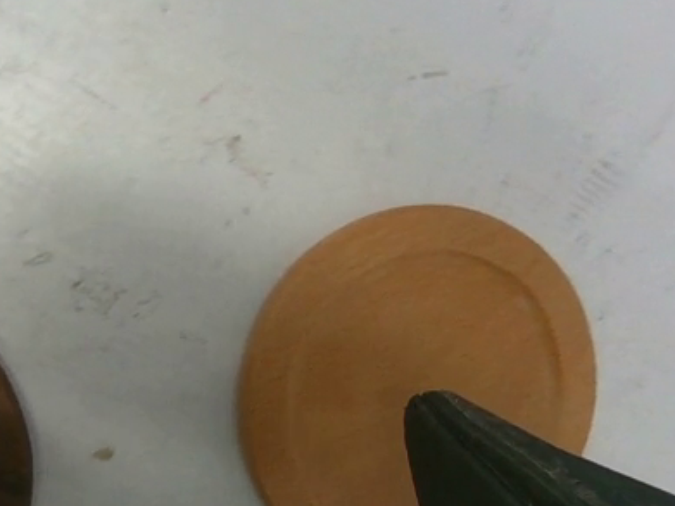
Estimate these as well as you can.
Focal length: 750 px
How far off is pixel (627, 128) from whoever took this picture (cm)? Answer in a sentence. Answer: In this image, the depth of pixel (627, 128) is roughly 20.4 cm.
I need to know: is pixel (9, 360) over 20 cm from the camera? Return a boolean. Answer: False
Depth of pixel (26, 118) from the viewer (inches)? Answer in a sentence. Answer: The estimated depth of pixel (26, 118) from the camera is 5.9 in.
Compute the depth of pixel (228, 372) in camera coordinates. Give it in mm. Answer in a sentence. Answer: From where the picture was taken, pixel (228, 372) is about 167 mm away.
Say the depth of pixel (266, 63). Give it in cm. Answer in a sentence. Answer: In this image, the depth of pixel (266, 63) is roughly 16.8 cm.
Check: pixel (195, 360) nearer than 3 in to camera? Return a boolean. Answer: False
